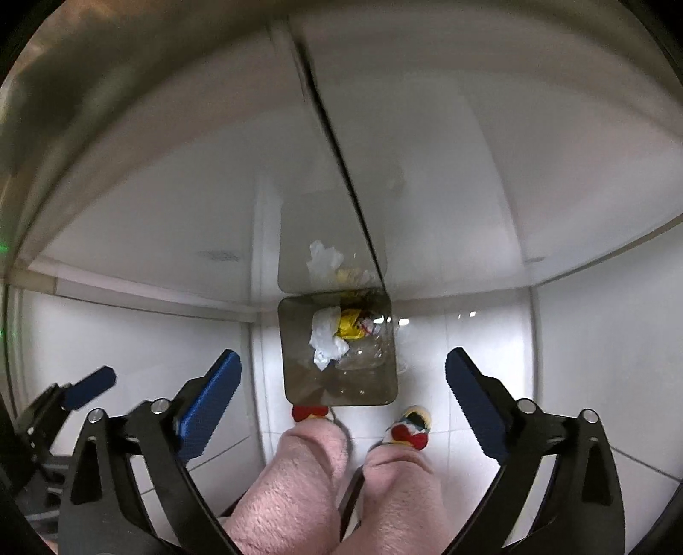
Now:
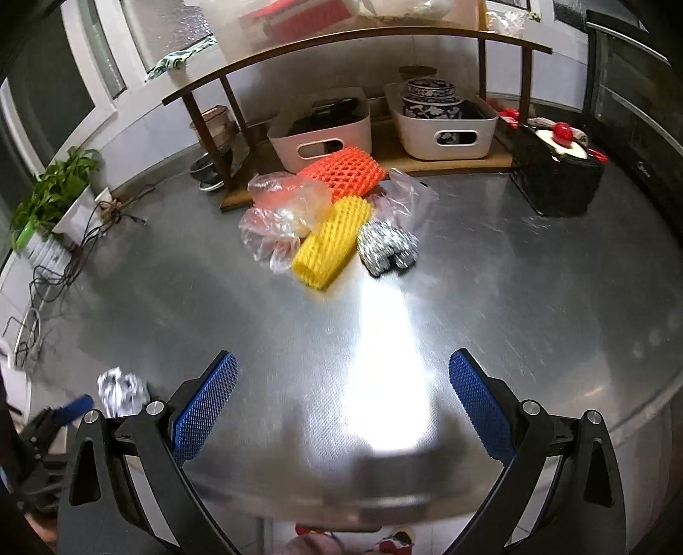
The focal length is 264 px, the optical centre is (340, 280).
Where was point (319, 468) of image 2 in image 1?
out of view
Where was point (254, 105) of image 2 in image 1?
out of view
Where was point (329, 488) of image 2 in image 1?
out of view
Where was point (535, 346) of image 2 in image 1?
out of view
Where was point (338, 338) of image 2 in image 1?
out of view
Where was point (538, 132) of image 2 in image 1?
out of view
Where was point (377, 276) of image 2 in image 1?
out of view
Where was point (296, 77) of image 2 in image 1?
out of view
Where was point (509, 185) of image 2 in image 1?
out of view
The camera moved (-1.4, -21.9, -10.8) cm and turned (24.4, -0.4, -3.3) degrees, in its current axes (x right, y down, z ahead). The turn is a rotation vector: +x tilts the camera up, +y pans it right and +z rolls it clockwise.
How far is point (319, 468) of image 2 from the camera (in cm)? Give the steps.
Match in image 1: out of view, so can't triangulate
Depth ≈ 14.7 cm
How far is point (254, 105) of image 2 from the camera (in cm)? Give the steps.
Match in image 1: out of view, so can't triangulate
Depth ≈ 41.8 cm
